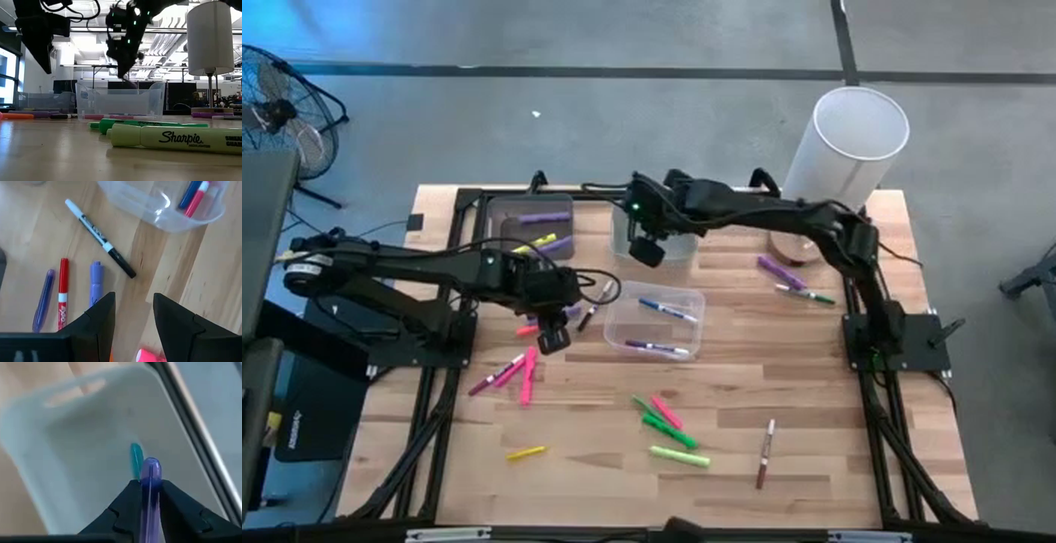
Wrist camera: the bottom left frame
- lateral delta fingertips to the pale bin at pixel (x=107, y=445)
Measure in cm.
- 3.8cm left
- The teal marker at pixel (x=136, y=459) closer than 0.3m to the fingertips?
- yes
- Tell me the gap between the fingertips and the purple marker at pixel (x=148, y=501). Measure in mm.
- about 9mm
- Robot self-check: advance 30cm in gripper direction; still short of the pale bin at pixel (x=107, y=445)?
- no
